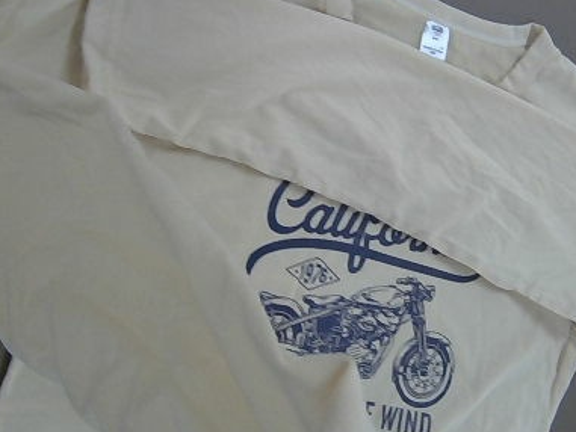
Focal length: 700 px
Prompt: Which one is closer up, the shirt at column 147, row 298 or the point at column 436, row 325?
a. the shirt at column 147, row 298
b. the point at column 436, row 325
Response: a

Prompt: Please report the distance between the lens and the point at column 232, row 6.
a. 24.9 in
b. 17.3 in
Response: b

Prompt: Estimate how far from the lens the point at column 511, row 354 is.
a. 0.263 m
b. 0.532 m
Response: b

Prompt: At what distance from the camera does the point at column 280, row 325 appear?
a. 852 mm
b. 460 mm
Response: b

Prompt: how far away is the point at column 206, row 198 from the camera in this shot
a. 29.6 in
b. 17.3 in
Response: b

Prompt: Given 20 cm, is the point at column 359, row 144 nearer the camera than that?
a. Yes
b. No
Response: b

